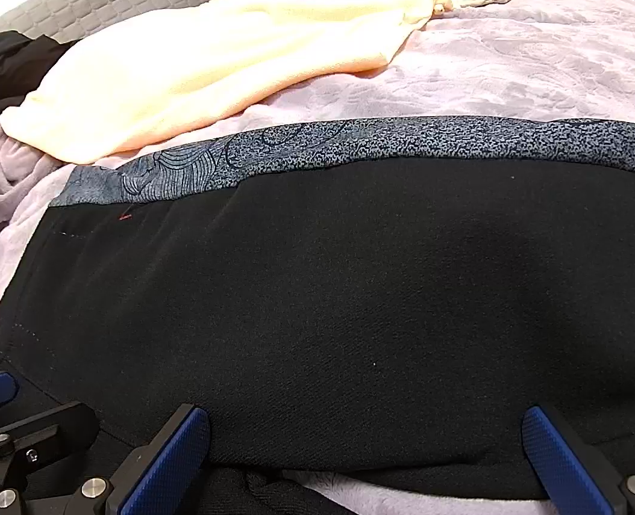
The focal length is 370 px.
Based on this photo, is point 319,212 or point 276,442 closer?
point 276,442

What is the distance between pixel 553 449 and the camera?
72mm

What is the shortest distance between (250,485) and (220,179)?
0.169 metres

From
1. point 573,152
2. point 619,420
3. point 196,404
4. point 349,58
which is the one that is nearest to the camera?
point 619,420

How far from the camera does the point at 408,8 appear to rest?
0.422m

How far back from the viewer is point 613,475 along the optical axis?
2.09 inches

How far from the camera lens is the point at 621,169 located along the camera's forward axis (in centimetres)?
13.8

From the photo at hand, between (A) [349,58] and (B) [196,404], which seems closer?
(B) [196,404]

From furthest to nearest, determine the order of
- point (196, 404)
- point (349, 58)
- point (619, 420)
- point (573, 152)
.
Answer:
point (349, 58) > point (573, 152) > point (196, 404) > point (619, 420)

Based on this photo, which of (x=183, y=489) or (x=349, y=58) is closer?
(x=183, y=489)

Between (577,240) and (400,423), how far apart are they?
9.6 centimetres

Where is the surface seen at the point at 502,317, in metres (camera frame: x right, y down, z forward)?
(0.062, 0.019, 0.113)

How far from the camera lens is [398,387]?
0.108 m

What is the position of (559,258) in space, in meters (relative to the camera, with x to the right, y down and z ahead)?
(0.087, -0.002, 0.115)

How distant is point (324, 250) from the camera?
0.497ft

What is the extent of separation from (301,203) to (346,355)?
8.5 centimetres

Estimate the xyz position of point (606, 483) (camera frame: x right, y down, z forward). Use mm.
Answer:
(63, 49, 51)

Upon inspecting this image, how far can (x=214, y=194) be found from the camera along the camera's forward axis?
0.700 ft

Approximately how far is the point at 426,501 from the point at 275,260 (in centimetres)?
11.0

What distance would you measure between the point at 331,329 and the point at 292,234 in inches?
2.18

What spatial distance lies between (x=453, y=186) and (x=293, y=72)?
0.226 meters

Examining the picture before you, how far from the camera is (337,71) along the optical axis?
29.9 cm

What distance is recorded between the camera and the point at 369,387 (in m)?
0.110
